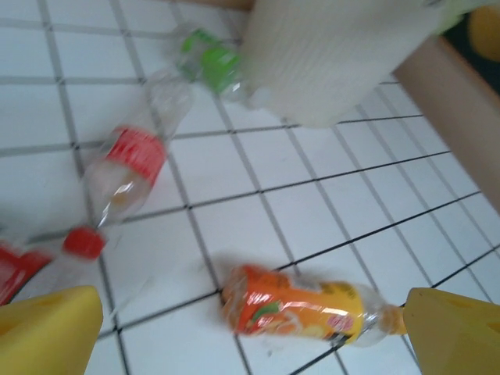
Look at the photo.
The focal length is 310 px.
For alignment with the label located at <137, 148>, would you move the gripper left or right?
left

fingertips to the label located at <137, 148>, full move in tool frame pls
108 mm to the left, 24 mm down, 212 mm forward

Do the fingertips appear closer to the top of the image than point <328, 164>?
no

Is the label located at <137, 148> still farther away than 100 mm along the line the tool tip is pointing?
yes

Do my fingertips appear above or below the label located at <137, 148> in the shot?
below

